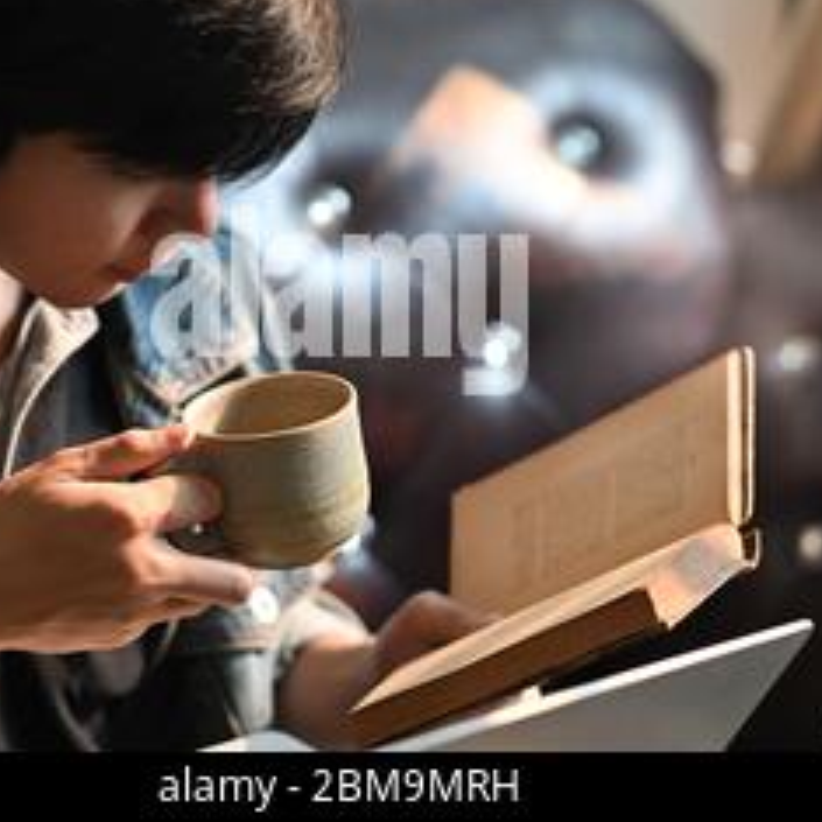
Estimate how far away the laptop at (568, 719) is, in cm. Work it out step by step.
Edges: (205, 749), (810, 623)
Real size ≈ 26.6 cm
Size in the image = √((810 - 205)² + (749 - 623)²) = 618 px
Focal length ≈ 3310 px
Depth = focal length · real size / size in the image = 3310 · 26.6 / 618 = 142.5 cm
